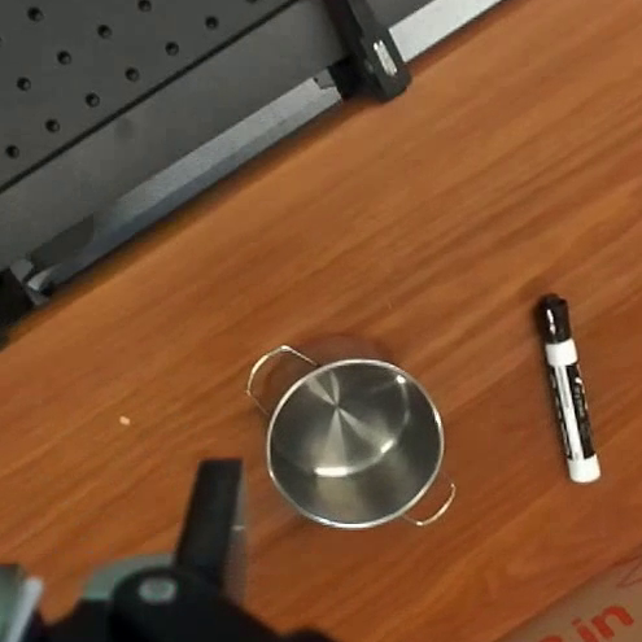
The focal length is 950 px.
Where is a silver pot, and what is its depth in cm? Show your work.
Position in the image: (354, 444)
Endpoints: (333, 359), (370, 526)
Size in pixels = sqrt((370 - 333)^2 + (526 - 359)^2) = 171 px
True size: about 10.0 cm
Depth = focal length * true size / size in pixels = 950 * 10.0 / 171 = 55.6 cm
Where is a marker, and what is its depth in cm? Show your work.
Position in the image: (570, 391)
Endpoints: (548, 294), (585, 483)
Size in pixels = sqrt((585 - 548)^2 + (483 - 294)^2) = 193 px
True size: about 12.4 cm
Depth = focal length * true size / size in pixels = 950 * 12.4 / 193 = 61.0 cm
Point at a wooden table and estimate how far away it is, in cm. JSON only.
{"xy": [422, 247], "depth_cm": 56.0}
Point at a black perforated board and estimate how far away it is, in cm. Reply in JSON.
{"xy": [59, 29], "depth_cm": 50.6}
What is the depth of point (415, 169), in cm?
54.7
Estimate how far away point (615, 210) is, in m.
0.569
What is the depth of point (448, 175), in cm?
55.1
